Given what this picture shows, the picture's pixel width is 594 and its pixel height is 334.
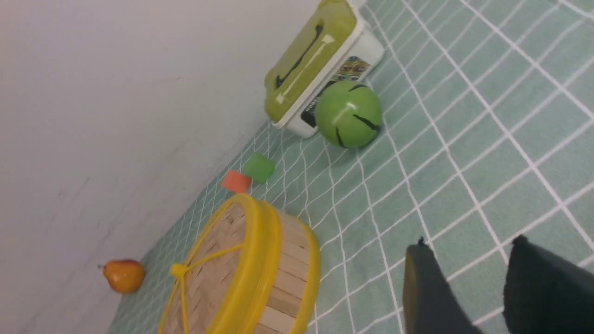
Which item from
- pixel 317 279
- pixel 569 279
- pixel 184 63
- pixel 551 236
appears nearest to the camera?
pixel 569 279

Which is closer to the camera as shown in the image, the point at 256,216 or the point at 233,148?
the point at 256,216

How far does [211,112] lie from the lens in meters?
0.80

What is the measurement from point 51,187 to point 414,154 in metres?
0.75

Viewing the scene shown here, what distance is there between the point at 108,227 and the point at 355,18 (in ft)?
2.34

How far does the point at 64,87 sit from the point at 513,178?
28.18 inches

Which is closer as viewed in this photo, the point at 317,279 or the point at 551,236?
the point at 551,236

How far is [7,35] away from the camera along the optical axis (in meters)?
0.66

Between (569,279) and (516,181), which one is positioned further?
(516,181)

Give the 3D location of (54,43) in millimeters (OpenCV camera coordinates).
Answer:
(-390, -204, 678)

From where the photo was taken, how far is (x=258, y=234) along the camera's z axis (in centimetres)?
38.9

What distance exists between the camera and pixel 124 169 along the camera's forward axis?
0.84 meters

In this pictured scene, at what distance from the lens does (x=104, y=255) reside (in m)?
0.96

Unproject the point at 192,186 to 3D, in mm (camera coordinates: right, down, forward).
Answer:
(-222, 36, 891)

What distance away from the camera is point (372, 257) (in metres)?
0.34

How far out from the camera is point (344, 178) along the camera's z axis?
432 mm

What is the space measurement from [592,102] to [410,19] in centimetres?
26.4

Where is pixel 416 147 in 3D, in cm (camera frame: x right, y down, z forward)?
(10.3, -2.0, 36.3)

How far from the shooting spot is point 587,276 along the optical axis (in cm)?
9.5

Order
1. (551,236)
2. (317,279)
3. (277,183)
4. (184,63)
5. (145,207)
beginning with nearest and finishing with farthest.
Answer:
(551,236), (317,279), (277,183), (184,63), (145,207)

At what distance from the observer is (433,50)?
1.357 ft

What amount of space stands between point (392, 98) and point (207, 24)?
401 millimetres

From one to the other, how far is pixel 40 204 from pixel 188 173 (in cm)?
29.8
